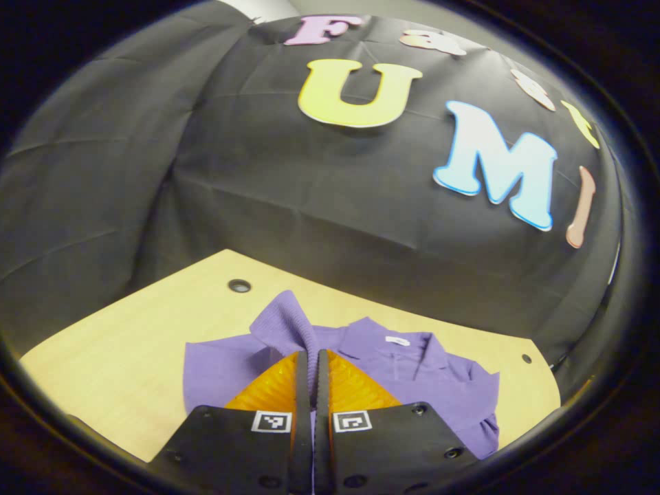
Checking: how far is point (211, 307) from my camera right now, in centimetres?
approx. 36.5 centimetres

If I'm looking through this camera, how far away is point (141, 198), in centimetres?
approx. 60.2 centimetres

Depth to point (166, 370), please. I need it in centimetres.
approx. 19.5 centimetres

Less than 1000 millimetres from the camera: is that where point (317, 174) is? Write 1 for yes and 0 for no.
1

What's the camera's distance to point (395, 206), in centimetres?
approx. 48.5 centimetres

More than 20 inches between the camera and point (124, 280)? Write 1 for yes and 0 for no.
1

